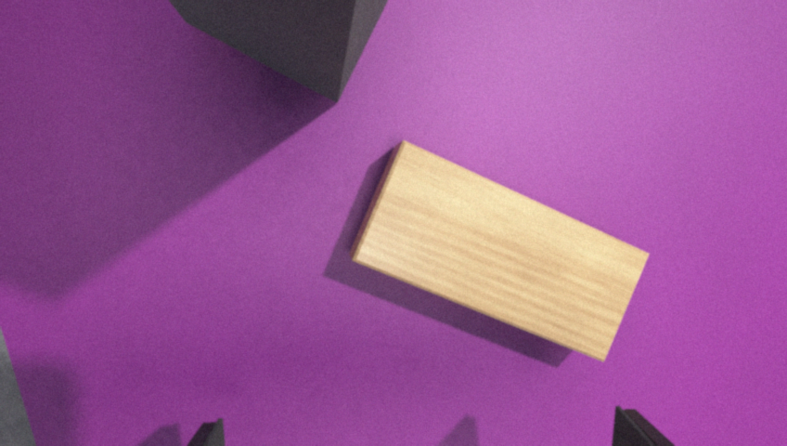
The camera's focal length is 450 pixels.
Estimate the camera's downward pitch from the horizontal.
about 80°
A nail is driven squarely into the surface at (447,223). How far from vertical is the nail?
about 0°
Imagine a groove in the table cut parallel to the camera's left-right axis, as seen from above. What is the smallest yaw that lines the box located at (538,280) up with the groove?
about 23°
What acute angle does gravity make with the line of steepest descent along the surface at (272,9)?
about 0°
